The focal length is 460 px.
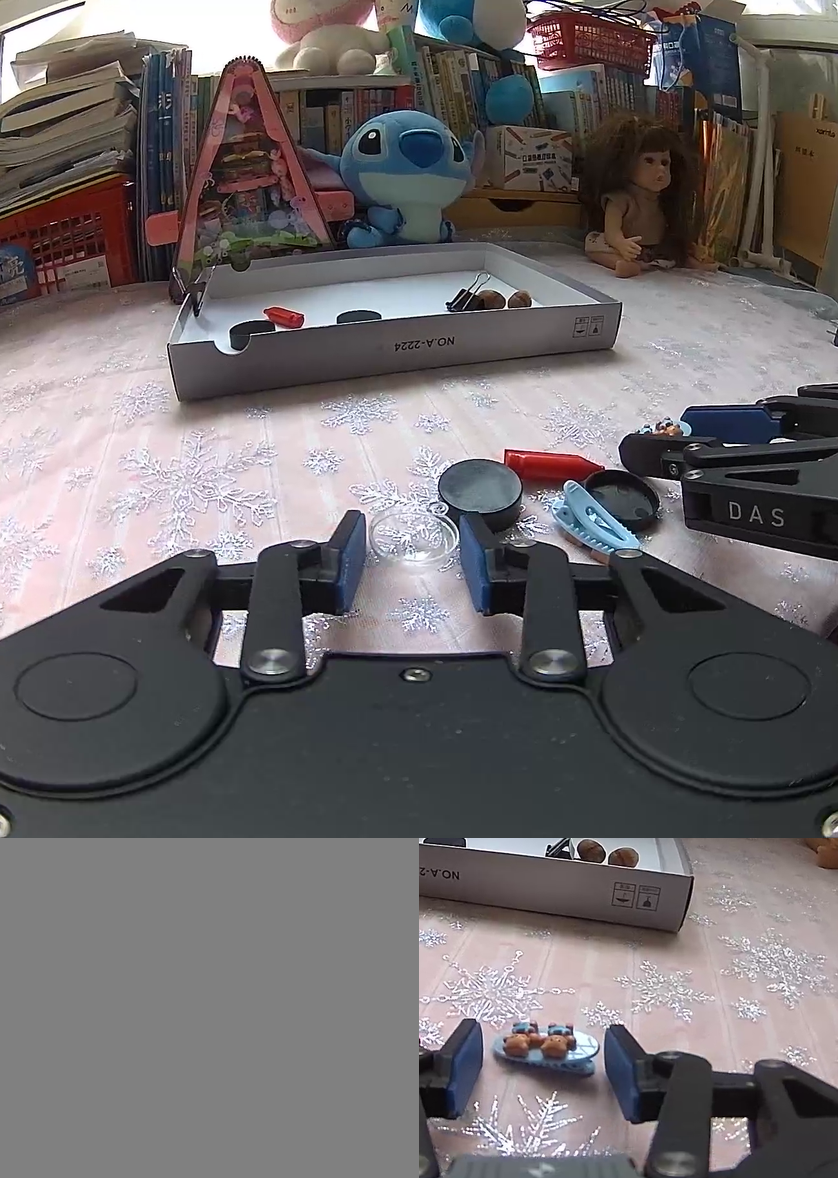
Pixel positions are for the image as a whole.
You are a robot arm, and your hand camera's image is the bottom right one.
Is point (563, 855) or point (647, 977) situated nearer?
point (647, 977)

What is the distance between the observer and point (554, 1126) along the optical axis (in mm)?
150

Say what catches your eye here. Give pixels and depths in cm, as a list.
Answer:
- bench (829, 959): 27.4 cm

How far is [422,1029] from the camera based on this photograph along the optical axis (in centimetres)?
17.0

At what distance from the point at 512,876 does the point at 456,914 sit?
0.127 feet

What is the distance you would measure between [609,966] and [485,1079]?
0.095m

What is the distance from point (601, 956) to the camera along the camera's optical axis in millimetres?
237

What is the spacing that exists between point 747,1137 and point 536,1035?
0.084 meters

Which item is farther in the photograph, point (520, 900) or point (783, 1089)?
point (520, 900)

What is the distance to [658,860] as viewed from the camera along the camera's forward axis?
0.363 meters

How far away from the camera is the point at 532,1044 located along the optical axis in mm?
165

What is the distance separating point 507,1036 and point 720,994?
0.109m

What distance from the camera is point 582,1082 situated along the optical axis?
0.168 meters

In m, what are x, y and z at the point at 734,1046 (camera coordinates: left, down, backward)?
(-0.046, 0.018, -0.199)

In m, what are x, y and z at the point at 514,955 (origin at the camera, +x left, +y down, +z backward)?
(0.056, -0.025, -0.223)

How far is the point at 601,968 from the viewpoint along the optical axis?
0.750 feet

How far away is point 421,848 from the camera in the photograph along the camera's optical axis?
23.2 centimetres

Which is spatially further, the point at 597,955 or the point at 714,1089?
the point at 597,955
